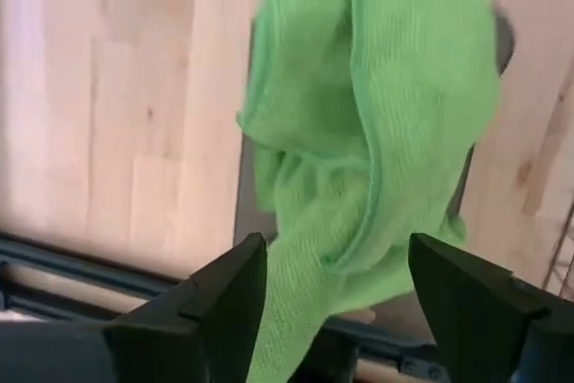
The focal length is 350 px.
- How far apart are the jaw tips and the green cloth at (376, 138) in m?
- Looks like 0.048 m.
